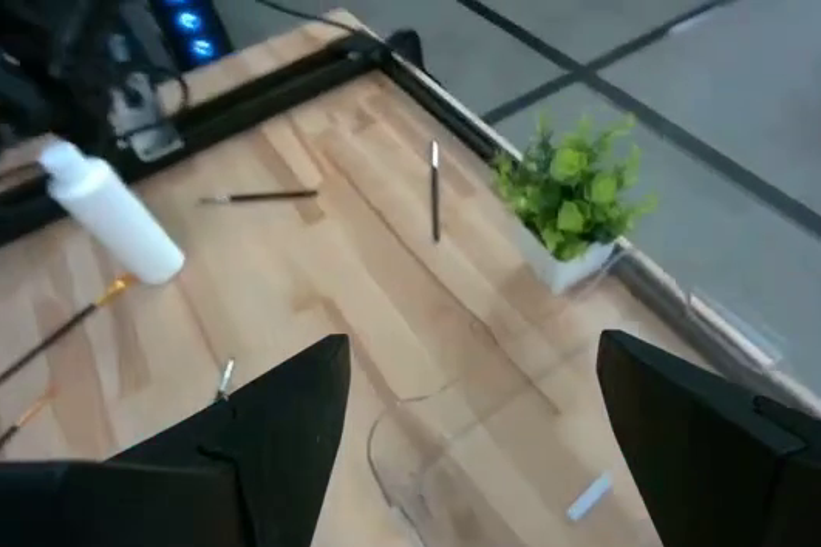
<question>I need the length of the bottle at (88, 187). Report lengths in metres.</question>
<answer>From one end to the other, the bottle at (88, 187) is roughly 0.161 metres.</answer>
<question>Looking at the bottle at (88, 187), how wide is it (metres)?</question>
<answer>From the image, the width of the bottle at (88, 187) is estimated at 0.049 metres.</answer>
<question>Along the viewing direction, how far away is the bottle at (88, 187) (metres)?</question>
<answer>The bottle at (88, 187) sits 0.416 metres from the camera.</answer>
